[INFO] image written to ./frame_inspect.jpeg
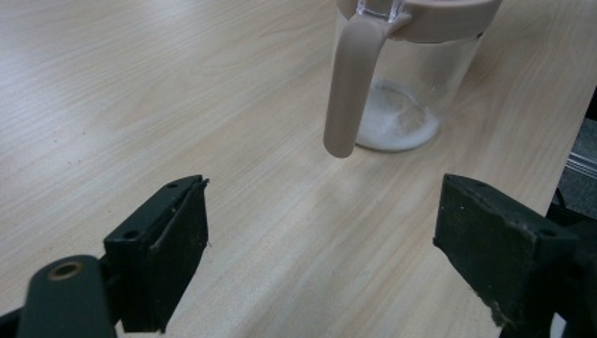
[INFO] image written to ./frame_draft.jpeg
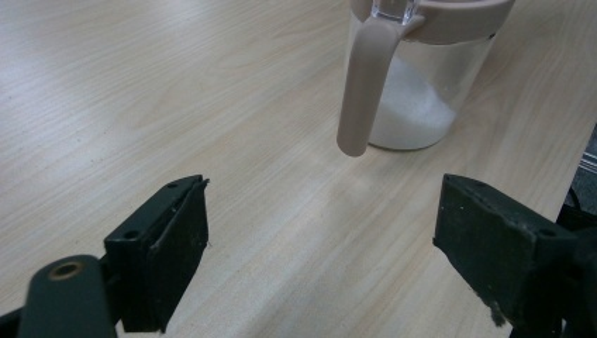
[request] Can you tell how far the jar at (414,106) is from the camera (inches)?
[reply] About 6.9 in.
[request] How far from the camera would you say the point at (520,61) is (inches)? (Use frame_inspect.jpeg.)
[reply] About 10.9 in.
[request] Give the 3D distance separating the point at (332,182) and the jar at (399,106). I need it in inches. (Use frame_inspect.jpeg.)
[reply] About 2.3 in.
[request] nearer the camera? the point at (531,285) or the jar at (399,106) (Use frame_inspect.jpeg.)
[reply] The point at (531,285).
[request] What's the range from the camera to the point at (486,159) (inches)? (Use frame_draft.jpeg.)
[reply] About 7.8 in.
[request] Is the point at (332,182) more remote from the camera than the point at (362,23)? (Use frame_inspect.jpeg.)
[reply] Yep.
